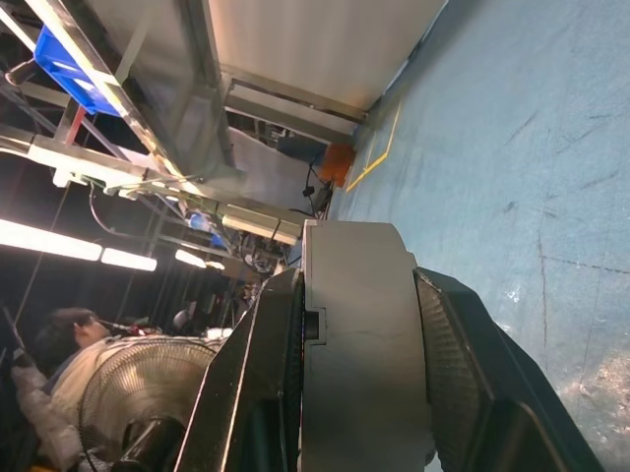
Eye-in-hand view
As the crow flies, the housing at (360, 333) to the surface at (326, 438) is 2.1 cm.
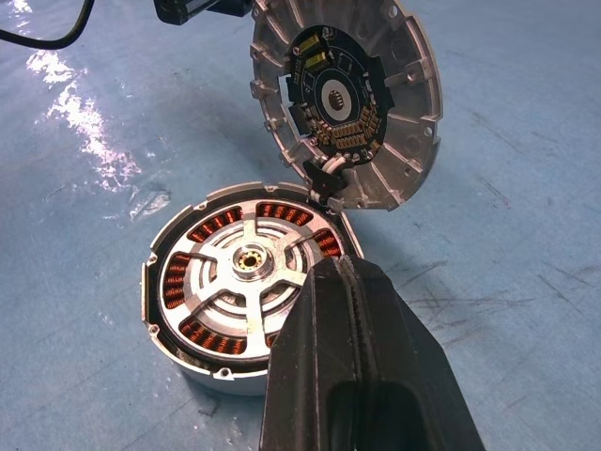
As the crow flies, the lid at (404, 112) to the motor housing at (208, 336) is 11.0 cm.
